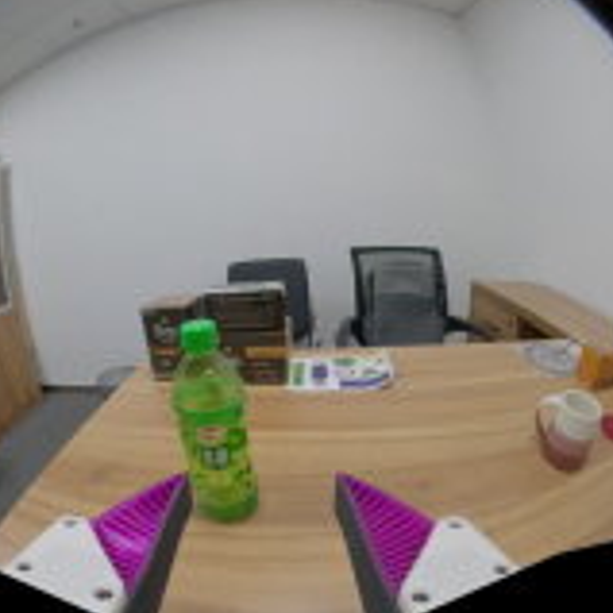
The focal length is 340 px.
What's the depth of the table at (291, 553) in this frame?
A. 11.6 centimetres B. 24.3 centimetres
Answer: B
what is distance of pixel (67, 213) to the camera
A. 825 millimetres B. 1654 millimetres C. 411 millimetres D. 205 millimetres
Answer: B
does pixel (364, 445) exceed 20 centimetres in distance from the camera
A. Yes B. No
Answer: A
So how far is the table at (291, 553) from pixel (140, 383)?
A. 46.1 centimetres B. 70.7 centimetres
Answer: A
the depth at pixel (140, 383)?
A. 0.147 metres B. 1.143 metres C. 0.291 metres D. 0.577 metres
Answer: D
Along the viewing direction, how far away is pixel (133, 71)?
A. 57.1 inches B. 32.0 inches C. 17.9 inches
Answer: A
